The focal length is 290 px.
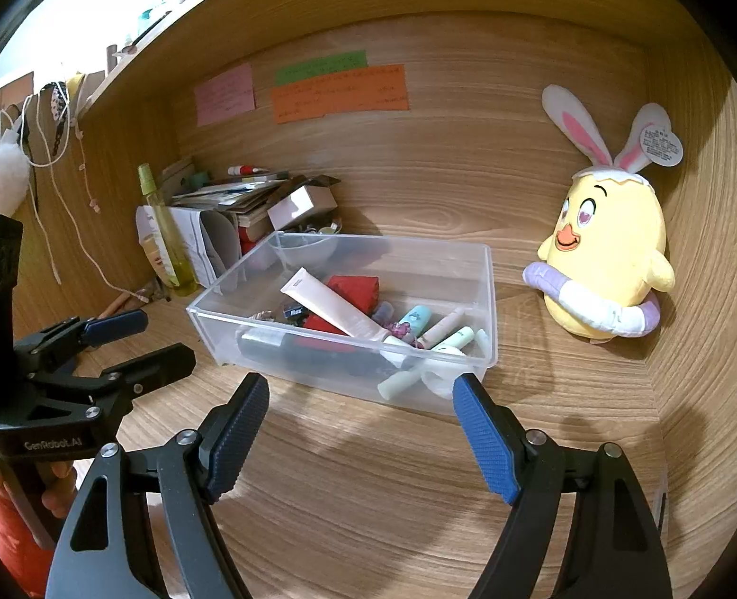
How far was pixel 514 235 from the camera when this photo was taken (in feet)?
1.182

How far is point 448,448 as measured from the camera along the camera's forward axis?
0.641 ft

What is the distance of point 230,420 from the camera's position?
81 millimetres

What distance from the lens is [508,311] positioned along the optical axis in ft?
1.031

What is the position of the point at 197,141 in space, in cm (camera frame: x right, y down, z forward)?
(-33.2, -31.3, 44.0)

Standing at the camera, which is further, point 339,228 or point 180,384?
point 339,228

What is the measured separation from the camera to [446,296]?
33.3 cm

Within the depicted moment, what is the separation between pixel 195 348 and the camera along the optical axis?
0.308m

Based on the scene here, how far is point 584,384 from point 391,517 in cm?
21.0

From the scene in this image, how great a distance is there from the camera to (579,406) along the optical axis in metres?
0.199

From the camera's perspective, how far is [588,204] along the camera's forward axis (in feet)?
0.675

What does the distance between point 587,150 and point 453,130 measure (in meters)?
0.169

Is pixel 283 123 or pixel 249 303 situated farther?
pixel 283 123

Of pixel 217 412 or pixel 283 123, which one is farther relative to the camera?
pixel 283 123

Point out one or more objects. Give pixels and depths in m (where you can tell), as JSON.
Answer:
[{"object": "clear plastic bin", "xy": [487, 291]}, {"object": "pink tube", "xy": [336, 306], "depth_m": 0.272}, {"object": "red box", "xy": [359, 287], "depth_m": 0.320}]

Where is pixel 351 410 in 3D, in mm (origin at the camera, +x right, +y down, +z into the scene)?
(-14, 93, 233)

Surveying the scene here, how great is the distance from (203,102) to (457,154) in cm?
45.6

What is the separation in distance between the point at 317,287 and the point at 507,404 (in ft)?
0.682
